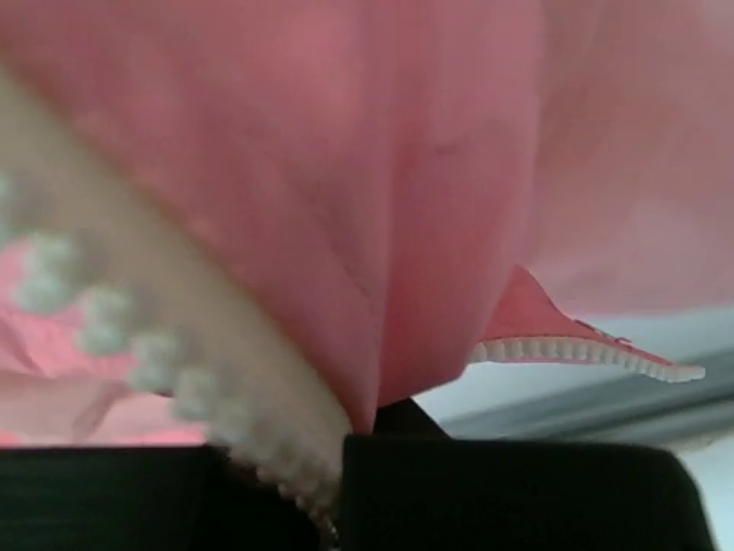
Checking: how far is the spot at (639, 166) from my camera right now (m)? 0.187 meters.
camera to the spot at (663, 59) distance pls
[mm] 173 millimeters.
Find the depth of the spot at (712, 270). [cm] Somewhere near 21.0 centimeters.
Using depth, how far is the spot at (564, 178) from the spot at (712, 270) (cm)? Straight line: 7.2 centimeters.
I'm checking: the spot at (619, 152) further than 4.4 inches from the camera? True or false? True
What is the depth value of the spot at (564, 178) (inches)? I'd estimate 7.3 inches.
